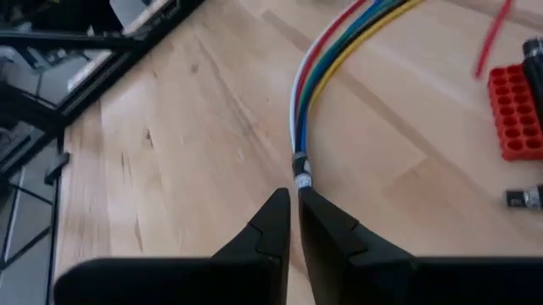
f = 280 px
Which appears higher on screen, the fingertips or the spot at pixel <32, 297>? The fingertips
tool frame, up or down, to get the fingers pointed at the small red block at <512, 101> Up
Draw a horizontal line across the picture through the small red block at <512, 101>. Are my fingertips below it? Yes
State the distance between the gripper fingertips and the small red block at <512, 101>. Around 0.161 meters
